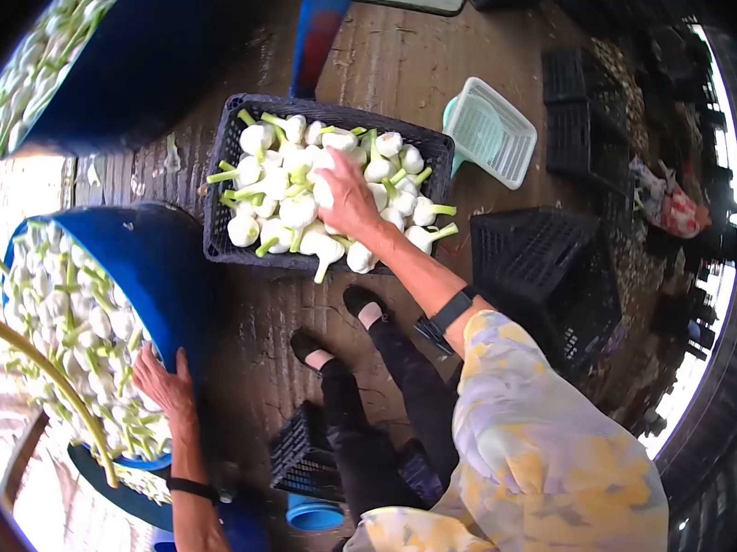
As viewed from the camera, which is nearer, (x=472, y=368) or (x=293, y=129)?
(x=472, y=368)

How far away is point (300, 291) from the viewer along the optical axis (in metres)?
0.843

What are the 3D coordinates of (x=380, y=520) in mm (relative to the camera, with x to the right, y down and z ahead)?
(8, 206, 171)

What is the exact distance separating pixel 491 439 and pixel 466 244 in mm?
888

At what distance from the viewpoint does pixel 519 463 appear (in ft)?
0.369

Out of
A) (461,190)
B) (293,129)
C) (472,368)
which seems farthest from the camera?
(461,190)

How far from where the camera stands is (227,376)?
842 mm

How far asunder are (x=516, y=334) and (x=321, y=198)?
315 millimetres

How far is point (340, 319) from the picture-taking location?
89.6 cm

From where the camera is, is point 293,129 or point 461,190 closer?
point 293,129

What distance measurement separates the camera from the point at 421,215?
1.726ft

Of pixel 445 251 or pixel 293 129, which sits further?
pixel 445 251

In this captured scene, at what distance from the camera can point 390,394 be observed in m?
1.045

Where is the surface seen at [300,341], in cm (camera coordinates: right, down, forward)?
(-21.2, 20.2, 85.0)

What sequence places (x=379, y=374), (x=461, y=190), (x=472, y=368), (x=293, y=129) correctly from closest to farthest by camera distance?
(x=472, y=368), (x=293, y=129), (x=461, y=190), (x=379, y=374)

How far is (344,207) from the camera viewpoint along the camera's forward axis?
0.377 metres

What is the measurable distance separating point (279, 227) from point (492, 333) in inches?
15.38

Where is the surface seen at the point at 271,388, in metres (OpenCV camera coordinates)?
(-0.346, 0.392, 0.900)

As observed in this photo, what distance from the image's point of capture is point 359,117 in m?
0.455

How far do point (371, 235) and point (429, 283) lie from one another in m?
0.099

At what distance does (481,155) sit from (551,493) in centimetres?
88.8

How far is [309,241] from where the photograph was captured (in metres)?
0.491

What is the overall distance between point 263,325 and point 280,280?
15.2cm
